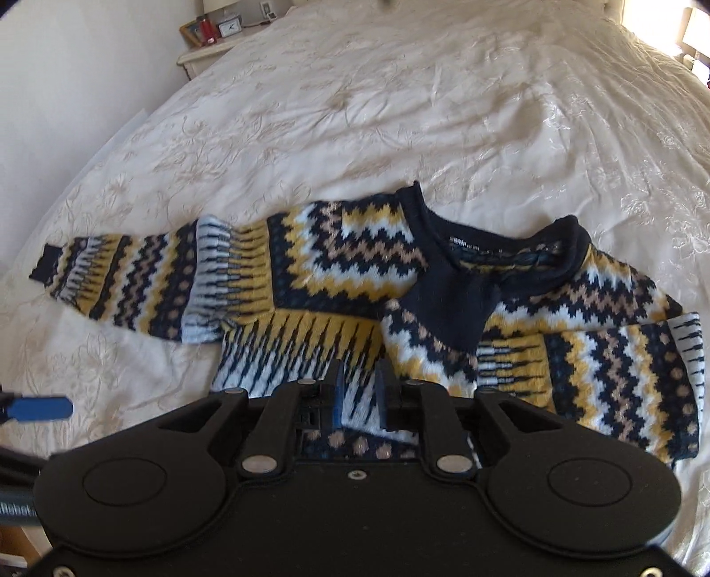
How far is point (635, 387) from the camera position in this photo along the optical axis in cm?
18.4

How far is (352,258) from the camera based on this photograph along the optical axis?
288 millimetres

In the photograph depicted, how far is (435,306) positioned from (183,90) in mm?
766

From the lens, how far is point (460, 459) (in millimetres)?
57

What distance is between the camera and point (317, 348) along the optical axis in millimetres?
249

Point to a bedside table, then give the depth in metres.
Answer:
(208, 48), 1.122 metres

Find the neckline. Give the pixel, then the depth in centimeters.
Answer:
(503,244), 28.1 centimeters

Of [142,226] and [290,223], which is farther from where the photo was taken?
[142,226]

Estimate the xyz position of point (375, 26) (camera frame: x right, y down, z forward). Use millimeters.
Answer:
(44, -715, 682)

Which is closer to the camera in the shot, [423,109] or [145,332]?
[145,332]

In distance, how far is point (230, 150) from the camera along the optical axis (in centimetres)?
41.0

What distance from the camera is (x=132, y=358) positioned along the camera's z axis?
0.869 feet

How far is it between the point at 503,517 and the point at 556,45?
40.12 inches

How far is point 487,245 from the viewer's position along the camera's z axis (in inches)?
11.19

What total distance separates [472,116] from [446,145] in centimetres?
9.8

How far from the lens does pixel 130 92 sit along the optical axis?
102.3 centimetres

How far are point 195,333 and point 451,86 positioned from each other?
1.685 feet

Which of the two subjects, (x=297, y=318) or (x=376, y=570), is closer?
(x=376, y=570)

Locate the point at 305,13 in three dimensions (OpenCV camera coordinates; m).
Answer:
(-0.184, -0.956, 0.832)
